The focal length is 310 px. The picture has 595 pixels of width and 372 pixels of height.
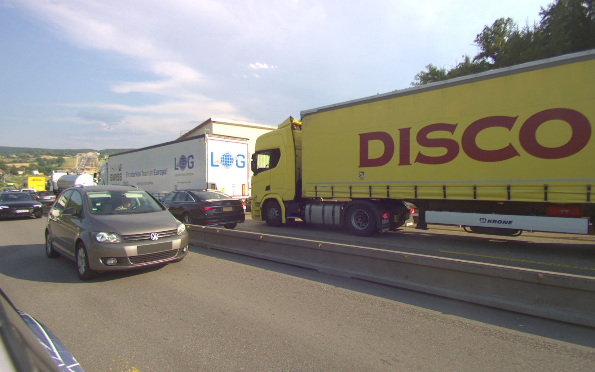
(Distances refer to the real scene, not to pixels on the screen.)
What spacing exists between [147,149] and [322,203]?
40.6 ft

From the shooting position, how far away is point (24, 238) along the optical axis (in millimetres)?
10064

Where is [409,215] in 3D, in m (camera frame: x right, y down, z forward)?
(3.76, 0.95, 9.99)

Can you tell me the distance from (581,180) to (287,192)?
7715mm

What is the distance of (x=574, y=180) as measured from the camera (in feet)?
19.9

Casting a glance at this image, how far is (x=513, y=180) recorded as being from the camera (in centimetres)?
669

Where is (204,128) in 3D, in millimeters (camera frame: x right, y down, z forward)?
(-9945, -6156, 34706)

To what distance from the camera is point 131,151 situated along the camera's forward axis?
20140mm

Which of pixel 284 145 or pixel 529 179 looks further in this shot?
pixel 284 145

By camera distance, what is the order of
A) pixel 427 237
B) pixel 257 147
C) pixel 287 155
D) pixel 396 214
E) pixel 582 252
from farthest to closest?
pixel 257 147 → pixel 287 155 → pixel 396 214 → pixel 427 237 → pixel 582 252

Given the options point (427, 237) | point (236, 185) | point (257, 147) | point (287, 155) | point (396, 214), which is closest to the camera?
point (427, 237)

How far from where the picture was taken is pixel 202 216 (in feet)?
31.0

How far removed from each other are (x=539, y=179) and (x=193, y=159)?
43.4ft

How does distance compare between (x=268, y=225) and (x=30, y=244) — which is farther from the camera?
(x=268, y=225)

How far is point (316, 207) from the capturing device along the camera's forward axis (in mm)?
10287

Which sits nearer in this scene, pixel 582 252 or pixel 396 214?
pixel 582 252

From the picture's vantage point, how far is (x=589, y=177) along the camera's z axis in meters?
5.94

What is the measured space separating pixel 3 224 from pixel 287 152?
14.5 meters

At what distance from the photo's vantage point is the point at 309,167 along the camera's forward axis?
34.0 feet

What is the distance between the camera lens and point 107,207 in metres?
7.06

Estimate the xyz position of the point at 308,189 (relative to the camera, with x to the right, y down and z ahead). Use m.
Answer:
(0.51, 0.14, 10.38)

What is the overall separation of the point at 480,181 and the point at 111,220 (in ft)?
25.7

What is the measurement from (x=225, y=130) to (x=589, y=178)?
32696 millimetres
